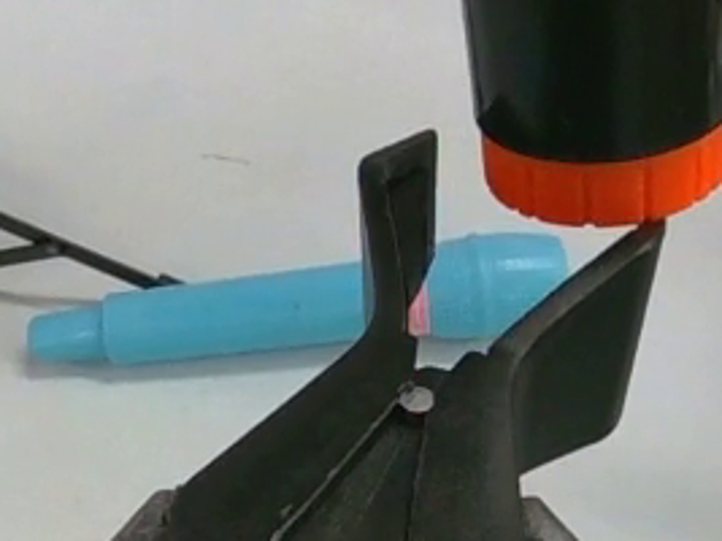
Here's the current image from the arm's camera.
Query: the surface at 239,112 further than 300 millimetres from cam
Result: Yep.
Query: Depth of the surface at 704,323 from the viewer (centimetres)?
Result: 51.6
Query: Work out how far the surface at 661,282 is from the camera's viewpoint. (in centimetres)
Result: 53.2
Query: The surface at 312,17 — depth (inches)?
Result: 26.1
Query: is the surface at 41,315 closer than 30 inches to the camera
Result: Yep.
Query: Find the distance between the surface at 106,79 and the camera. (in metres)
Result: 0.641
